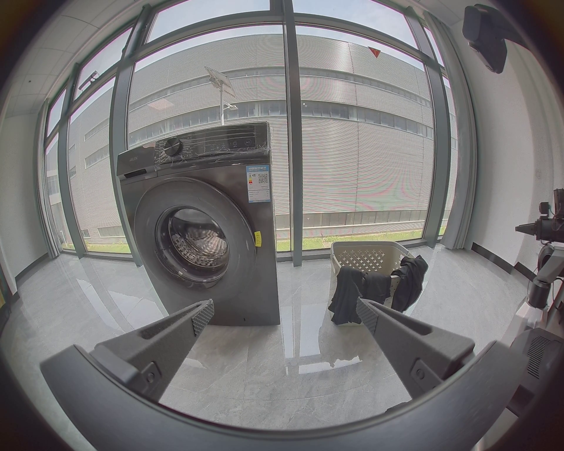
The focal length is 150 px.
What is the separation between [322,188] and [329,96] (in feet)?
2.299

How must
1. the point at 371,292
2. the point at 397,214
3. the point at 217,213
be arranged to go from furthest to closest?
1. the point at 397,214
2. the point at 371,292
3. the point at 217,213

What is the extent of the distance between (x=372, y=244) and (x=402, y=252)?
0.524 feet

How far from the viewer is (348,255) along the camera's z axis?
0.748m

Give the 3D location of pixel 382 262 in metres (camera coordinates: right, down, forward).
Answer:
(0.548, 0.202, 0.730)

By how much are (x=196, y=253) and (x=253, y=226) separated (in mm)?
313

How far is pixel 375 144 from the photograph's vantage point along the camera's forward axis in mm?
1007

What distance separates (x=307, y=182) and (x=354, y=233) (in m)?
0.620

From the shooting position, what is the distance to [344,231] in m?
1.250

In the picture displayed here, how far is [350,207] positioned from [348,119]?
0.686 m

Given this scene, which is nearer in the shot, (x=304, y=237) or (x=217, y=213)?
(x=217, y=213)

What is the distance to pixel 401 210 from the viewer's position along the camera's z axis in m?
1.221

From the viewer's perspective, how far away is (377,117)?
931 millimetres

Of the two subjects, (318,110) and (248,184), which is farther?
(318,110)

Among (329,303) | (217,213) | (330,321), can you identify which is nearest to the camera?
(217,213)

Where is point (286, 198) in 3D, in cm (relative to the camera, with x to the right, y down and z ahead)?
(3.6, -19.4, 109.7)

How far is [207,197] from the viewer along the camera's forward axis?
40.2 centimetres

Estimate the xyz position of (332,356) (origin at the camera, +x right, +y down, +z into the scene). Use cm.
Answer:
(21.1, 54.3, 49.2)

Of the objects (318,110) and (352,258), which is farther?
(318,110)

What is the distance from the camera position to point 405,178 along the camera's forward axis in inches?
43.88

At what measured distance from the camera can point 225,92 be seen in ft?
2.730

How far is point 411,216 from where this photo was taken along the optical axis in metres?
1.251

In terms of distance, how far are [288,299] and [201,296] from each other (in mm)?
484
